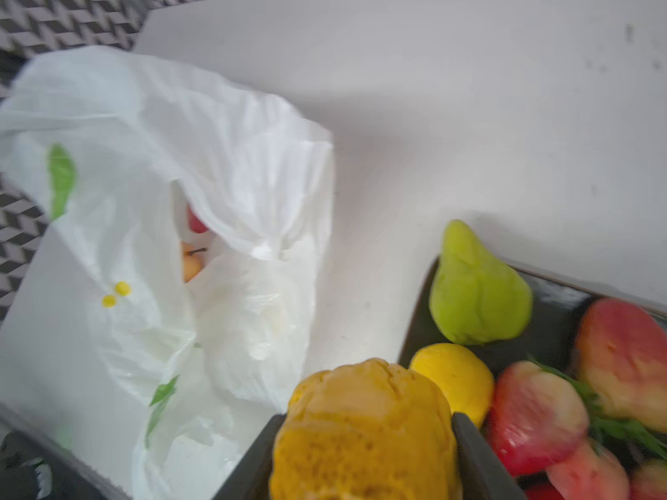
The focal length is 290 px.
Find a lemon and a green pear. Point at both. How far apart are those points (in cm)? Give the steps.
Lemon: pixel (453, 377), depth ≈ 18.8 cm
Green pear: pixel (478, 289), depth ≈ 17.9 cm
Gap in the image plane ≈ 5.6 cm
Depth gap = 18.8 - 17.9 = 0.9 cm
Straight-line distance = √(gap in the image plane² + depth gap²) = √(5.6² + 0.9²) = 5.7 cm
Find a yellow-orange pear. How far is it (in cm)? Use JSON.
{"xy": [367, 443], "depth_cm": 6.2}
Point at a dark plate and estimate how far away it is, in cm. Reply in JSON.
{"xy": [558, 301], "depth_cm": 21.5}
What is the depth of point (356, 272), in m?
0.285
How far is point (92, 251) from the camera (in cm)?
21.4
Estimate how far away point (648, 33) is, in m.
0.259
